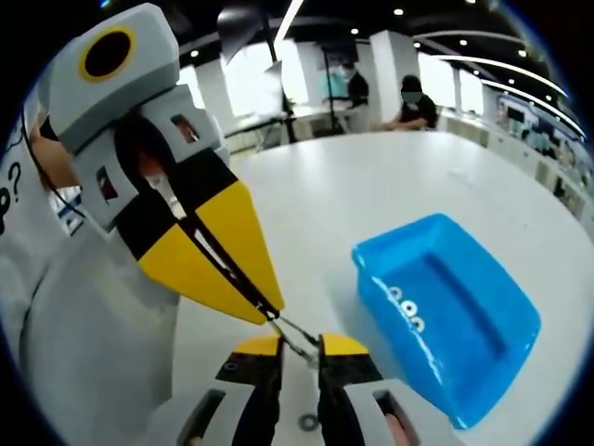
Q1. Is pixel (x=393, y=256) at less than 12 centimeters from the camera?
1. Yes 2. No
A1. 2. No

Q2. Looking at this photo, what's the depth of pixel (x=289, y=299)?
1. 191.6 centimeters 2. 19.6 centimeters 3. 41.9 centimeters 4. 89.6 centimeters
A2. 2. 19.6 centimeters

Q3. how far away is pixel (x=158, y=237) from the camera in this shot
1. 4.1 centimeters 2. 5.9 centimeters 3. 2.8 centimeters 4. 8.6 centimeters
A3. 2. 5.9 centimeters

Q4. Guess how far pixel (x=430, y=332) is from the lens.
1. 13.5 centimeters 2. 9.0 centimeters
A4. 1. 13.5 centimeters

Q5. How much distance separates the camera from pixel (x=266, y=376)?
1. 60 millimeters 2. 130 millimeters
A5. 1. 60 millimeters

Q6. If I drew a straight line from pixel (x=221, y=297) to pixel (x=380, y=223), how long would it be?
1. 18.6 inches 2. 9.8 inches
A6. 2. 9.8 inches

